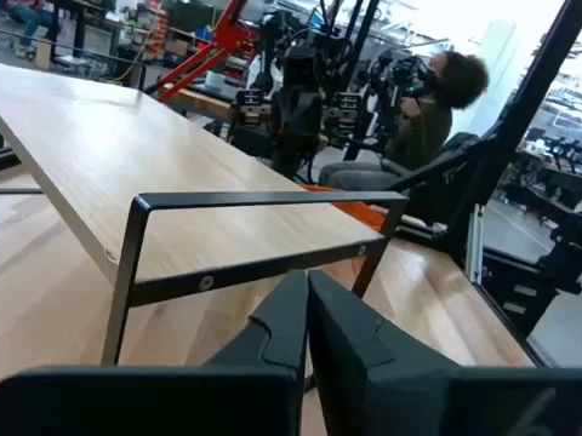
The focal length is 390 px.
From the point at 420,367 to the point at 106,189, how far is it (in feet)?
0.636

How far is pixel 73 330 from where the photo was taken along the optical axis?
0.303 meters

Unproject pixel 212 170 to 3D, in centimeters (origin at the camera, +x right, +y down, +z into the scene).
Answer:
(-6.0, -3.6, 29.8)

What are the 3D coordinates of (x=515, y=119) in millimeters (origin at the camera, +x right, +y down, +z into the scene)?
(393, -173, 697)

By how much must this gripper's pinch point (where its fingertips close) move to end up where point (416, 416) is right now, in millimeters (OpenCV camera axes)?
(8, 2, -65)

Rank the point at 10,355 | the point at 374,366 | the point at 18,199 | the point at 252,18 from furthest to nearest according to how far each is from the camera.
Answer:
the point at 252,18, the point at 18,199, the point at 10,355, the point at 374,366

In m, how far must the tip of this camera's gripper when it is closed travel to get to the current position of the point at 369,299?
0.422

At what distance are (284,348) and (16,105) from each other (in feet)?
1.049

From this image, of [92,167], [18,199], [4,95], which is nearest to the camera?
[92,167]

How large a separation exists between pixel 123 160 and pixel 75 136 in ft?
0.147

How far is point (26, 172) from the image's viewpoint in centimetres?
51.8

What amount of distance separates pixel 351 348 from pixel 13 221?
0.463 meters

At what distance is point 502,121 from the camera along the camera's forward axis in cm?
70.5

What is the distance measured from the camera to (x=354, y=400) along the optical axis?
6.4cm

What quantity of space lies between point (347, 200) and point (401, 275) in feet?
1.312

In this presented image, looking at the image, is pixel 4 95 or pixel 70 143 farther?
pixel 4 95

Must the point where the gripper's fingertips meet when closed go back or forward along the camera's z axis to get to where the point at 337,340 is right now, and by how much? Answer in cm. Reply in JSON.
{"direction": "back", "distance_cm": 3.8}

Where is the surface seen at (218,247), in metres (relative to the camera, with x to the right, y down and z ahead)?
(-0.037, 0.015, 0.197)

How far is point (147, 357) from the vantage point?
303 millimetres

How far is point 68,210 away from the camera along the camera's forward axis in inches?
7.10

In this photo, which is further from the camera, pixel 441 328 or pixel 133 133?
pixel 441 328

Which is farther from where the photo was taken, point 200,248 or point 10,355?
point 10,355

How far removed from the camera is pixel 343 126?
0.574 meters

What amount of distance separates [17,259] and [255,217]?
265 mm

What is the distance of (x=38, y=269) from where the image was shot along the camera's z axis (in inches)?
13.89

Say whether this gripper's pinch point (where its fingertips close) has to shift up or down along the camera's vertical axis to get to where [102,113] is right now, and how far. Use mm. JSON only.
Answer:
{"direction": "up", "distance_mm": 114}

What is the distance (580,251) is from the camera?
2.580ft
